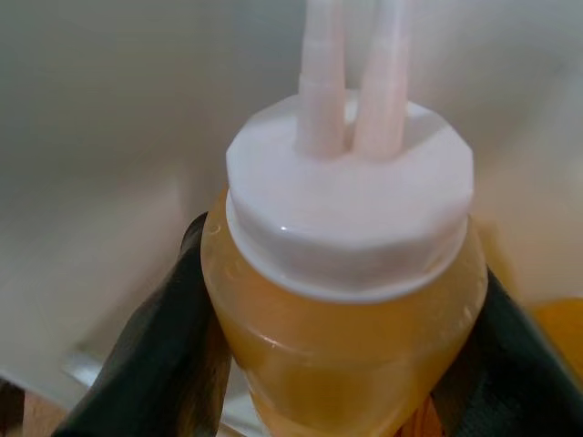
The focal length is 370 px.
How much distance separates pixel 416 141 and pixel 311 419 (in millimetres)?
52

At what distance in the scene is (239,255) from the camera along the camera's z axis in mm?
60

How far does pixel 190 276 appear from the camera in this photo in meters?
0.062

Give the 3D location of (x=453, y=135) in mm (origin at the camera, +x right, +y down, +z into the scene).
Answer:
(28, -14, 63)

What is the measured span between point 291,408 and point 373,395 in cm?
1.5

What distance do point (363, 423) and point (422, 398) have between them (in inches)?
0.46

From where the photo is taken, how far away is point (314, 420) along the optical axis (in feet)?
0.211

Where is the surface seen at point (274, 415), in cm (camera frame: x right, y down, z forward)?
(-0.3, 3.9, 7.1)

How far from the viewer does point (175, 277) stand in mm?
63

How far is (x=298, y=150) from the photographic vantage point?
59 mm

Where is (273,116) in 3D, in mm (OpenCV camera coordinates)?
(-3, -18, 65)

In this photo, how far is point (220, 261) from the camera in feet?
0.197

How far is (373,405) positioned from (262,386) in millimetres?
19

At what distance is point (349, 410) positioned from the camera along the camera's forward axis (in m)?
0.061

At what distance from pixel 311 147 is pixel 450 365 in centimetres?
4.6

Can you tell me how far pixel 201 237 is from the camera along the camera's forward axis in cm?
6.5

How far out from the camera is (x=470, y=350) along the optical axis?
2.38 inches
